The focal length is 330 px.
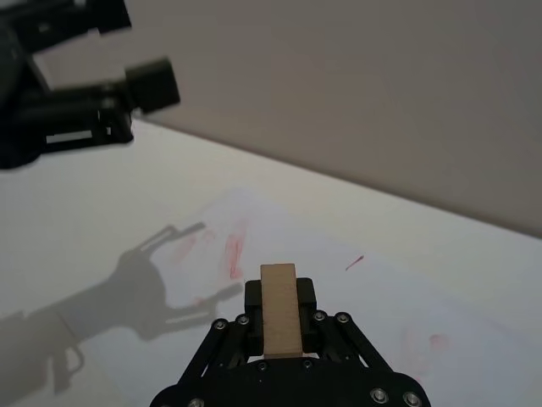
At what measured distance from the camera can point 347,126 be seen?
0.338 meters

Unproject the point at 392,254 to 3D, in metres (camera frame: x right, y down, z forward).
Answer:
(0.109, 0.045, 0.294)

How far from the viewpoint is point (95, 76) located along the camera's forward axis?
1.702ft

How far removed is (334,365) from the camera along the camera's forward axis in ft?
0.354

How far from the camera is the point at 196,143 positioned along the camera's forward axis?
44.9cm

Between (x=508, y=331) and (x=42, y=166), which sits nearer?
(x=508, y=331)

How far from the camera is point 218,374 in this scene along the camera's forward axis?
0.350 feet

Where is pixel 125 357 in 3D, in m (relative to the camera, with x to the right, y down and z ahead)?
(-0.104, 0.111, 0.239)

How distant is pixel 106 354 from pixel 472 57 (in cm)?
34.6

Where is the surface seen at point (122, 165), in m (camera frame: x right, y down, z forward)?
(-0.187, -0.048, 0.423)

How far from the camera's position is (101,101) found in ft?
0.452

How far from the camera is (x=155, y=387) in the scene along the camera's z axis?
0.730ft

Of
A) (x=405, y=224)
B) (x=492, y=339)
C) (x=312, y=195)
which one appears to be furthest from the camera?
(x=312, y=195)

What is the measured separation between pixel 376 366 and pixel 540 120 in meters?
0.240

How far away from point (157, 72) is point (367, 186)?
0.912 feet

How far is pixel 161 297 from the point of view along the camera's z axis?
0.901ft

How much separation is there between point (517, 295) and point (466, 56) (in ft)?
0.614

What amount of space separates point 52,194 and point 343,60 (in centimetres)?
35.4

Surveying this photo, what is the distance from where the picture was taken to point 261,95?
1.218ft

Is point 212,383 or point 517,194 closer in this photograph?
point 212,383

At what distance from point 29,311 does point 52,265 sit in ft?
0.154

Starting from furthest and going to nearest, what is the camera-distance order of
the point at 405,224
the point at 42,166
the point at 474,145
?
the point at 42,166, the point at 405,224, the point at 474,145

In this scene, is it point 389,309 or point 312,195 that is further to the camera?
point 312,195
